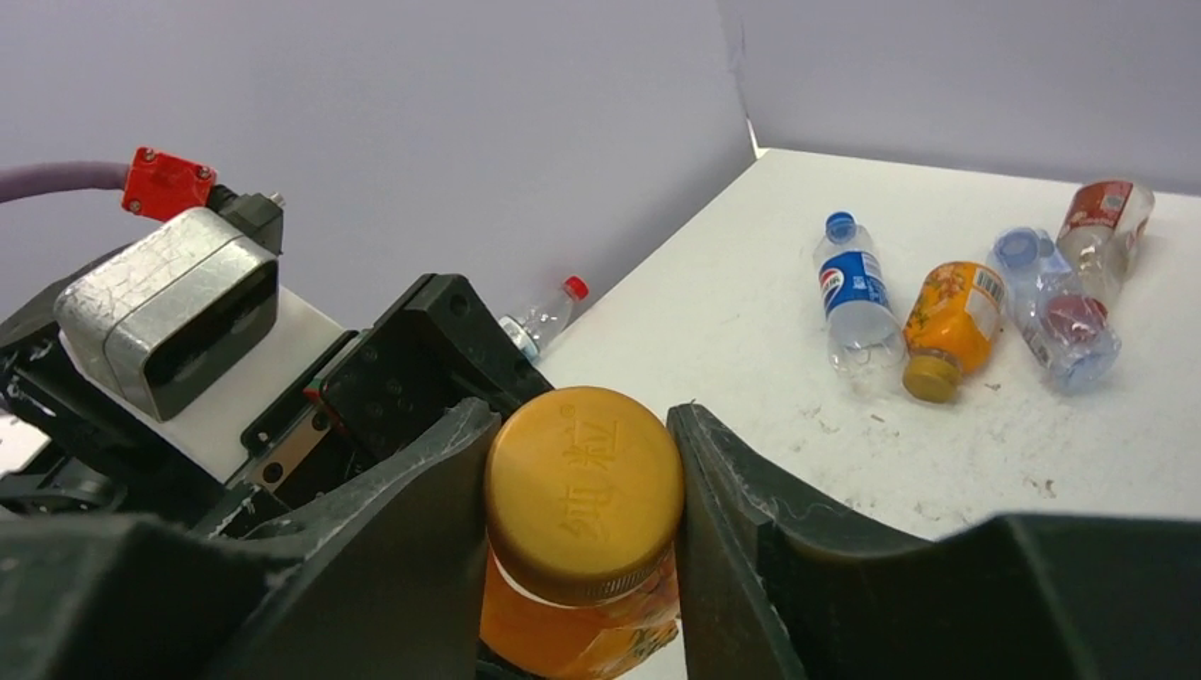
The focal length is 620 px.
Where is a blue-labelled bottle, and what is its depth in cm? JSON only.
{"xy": [864, 329], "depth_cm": 53.3}
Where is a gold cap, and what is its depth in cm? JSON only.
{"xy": [585, 468], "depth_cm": 11.1}
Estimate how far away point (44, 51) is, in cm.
46.0
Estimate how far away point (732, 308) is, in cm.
69.0
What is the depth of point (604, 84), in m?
0.75
